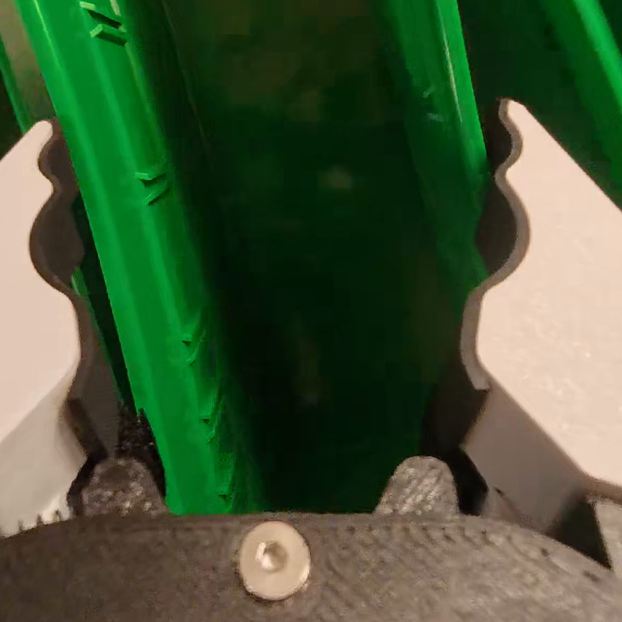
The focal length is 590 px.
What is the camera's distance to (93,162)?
0.119m

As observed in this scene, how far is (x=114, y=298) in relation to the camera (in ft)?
0.428

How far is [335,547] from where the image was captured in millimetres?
58

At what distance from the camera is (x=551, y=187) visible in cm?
10.1

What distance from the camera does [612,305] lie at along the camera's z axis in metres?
0.084

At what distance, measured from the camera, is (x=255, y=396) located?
0.222 m

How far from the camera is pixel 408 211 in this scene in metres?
0.216

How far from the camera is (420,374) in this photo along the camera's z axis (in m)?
0.236
